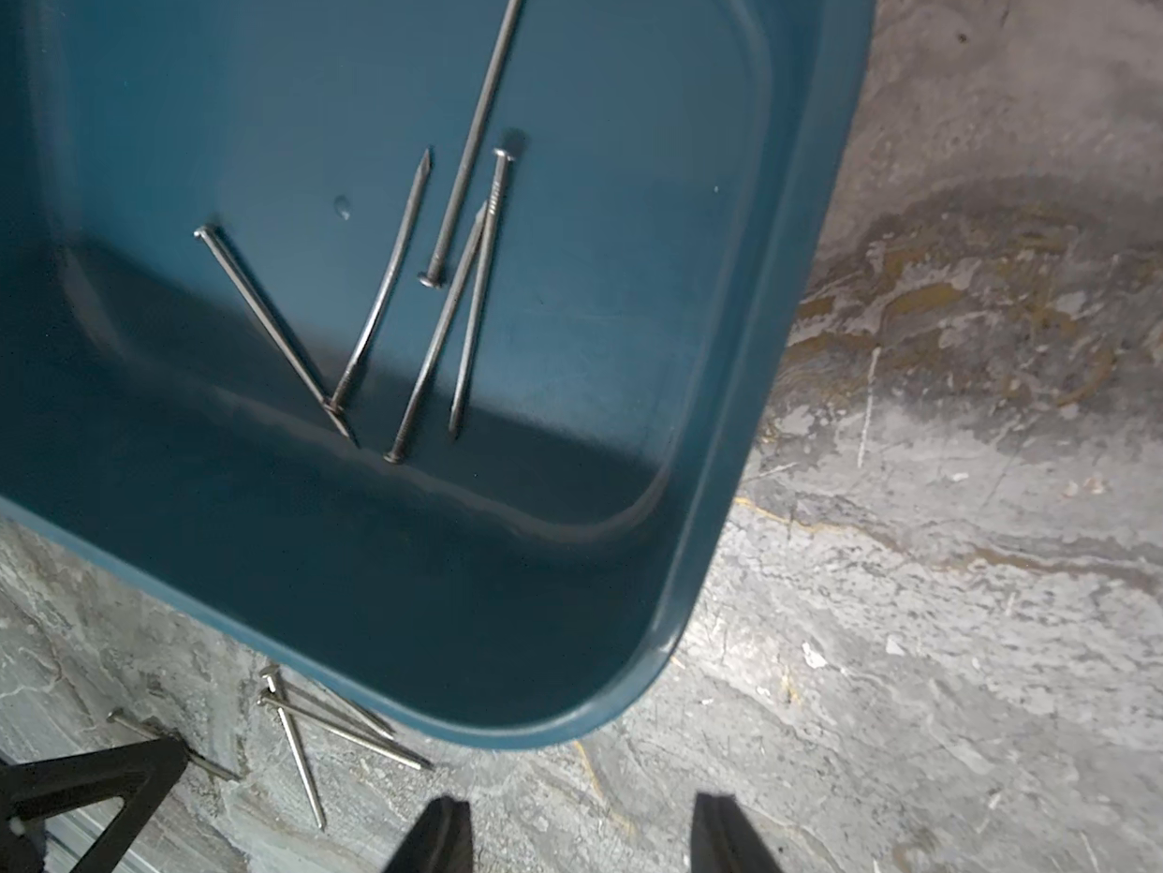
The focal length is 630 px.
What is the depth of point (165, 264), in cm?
22.0
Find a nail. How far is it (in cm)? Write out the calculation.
Pixel: (450, 304)
Edges: (392, 463), (484, 217)
Size in pixels = √((484 − 392)² + (463 − 217)²) = 263 px
Real size ≈ 7.9 cm
Distance from the camera = focal length × real size ÷ size in pixels = 630 × 7.9 ÷ 263 = 18.9 cm
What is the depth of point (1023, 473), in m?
0.16
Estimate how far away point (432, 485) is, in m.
0.21
